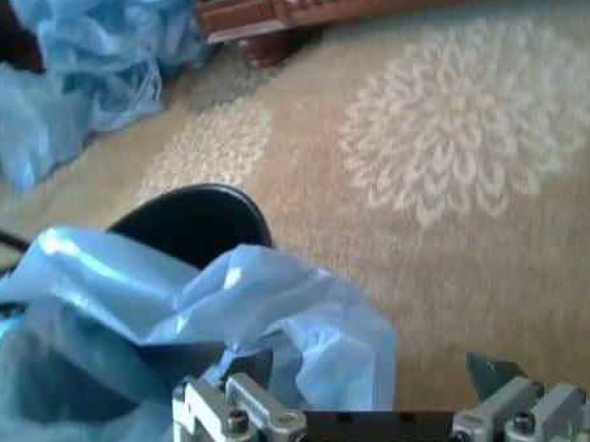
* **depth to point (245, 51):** 115 cm
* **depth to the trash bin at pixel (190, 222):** 37 cm
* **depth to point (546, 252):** 51 cm
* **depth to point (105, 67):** 125 cm
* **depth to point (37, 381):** 29 cm
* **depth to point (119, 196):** 104 cm
